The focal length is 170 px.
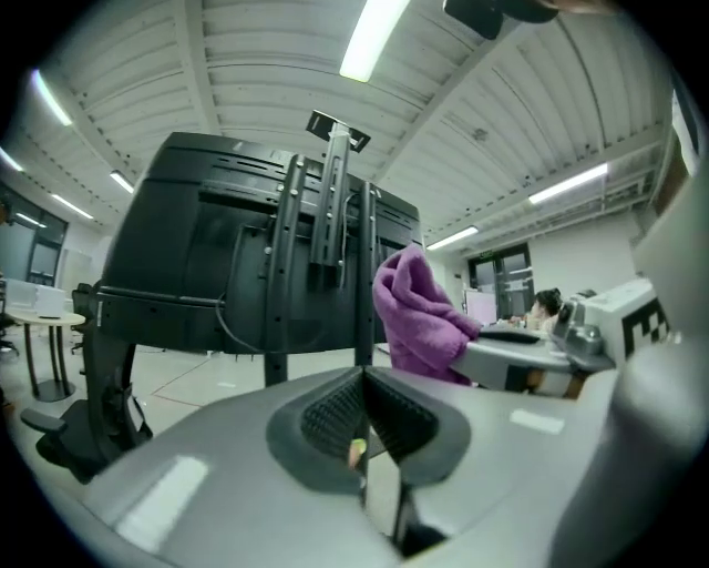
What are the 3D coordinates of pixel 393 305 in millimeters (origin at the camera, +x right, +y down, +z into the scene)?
(27, 17, 126)

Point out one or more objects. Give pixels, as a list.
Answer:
- cable [225,326]

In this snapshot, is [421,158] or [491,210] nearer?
[421,158]

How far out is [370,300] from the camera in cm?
40.3

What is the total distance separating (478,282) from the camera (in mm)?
4333

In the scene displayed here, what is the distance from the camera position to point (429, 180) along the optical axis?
79.55 inches

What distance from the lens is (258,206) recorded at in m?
0.343

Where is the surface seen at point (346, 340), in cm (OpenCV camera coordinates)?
(-3.3, 15.6, 44.5)

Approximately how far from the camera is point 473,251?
4107 mm

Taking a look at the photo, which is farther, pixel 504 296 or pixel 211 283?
pixel 504 296

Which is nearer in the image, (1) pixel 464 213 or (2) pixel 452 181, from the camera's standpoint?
(2) pixel 452 181

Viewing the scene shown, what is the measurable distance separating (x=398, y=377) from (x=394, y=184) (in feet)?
8.511

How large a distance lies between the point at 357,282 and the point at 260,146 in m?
0.591

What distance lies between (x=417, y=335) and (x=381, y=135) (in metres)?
2.072

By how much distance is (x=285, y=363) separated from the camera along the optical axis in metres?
0.283

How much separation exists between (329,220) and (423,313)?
0.378m

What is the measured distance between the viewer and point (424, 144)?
57.90 inches

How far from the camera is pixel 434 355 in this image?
0.365ft
